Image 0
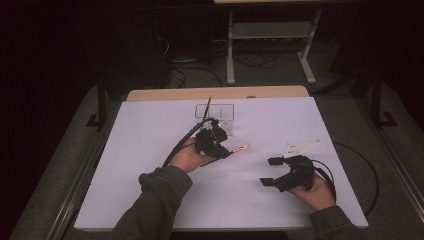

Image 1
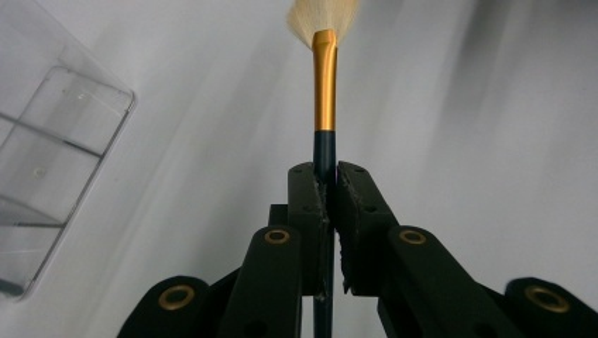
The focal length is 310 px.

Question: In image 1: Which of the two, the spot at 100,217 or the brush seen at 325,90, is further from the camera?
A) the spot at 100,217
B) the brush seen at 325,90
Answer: A)

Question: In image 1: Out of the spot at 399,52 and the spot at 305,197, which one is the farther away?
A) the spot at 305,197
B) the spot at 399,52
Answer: B)

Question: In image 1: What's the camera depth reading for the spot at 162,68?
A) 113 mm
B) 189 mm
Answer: B)

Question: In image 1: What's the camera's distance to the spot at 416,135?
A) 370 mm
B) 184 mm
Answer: B)

